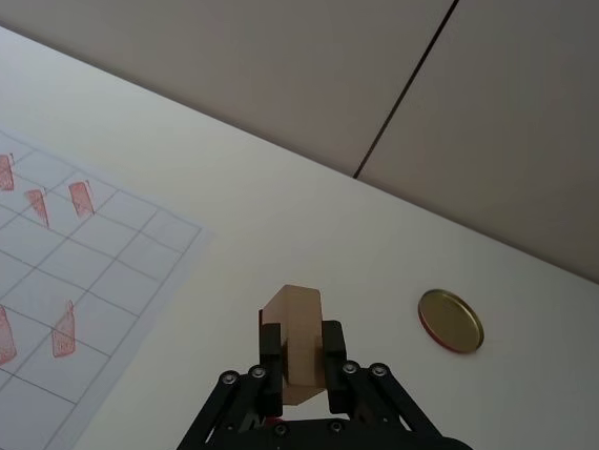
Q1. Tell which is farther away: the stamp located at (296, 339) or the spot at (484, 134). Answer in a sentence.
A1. Out of the stamp located at (296, 339) and the spot at (484, 134), the one further from the camera is the spot at (484, 134).

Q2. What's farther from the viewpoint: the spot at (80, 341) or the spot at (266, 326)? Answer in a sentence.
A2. Depth comparison of the spot at (80, 341) and the spot at (266, 326): the farther is the spot at (80, 341).

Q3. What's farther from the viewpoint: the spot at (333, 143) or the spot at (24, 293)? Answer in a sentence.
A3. Between the spot at (24, 293) and the spot at (333, 143), the one that lies farther from the camera is the spot at (333, 143).

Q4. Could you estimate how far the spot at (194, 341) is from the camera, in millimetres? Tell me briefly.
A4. The depth at the spot at (194, 341) is 287 mm.

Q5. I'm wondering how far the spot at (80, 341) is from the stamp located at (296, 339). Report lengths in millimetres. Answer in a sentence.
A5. A straight line from the stamp located at (296, 339) to the spot at (80, 341) would be 169 mm long.

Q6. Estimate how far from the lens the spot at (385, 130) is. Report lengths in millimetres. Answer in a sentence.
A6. From the lens, the spot at (385, 130) is about 479 mm away.

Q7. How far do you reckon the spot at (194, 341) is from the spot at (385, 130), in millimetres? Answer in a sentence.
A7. In the real scene, the spot at (194, 341) and the spot at (385, 130) are separated by 321 mm, point to point.

